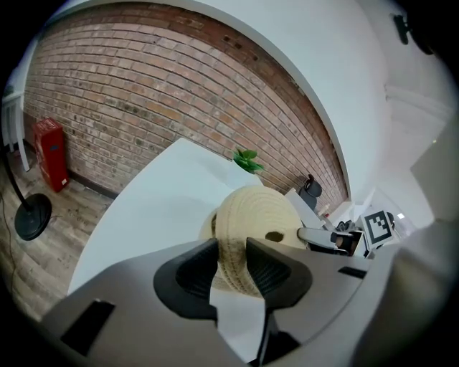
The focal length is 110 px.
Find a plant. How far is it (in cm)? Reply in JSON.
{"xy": [242, 158], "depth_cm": 39.1}
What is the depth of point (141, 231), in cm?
14.5
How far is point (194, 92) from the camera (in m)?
0.46
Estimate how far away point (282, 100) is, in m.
0.56
